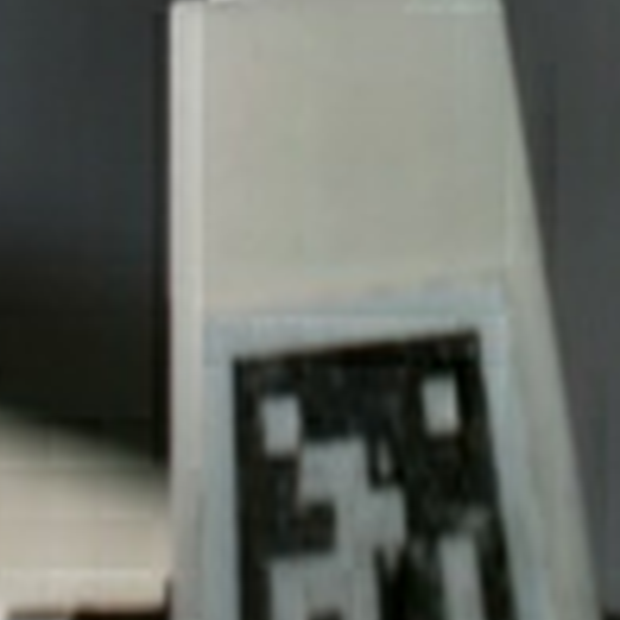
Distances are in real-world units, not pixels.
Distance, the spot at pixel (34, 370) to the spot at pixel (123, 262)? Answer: About 0.7 inches.
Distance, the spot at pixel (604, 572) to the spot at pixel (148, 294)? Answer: About 3.3 inches.
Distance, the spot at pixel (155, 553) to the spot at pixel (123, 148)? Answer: About 1.5 inches.
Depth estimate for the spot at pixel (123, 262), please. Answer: About 6.3 inches.
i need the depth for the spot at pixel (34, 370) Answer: About 6.5 inches.
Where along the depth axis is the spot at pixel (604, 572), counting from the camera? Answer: About 7.1 inches.
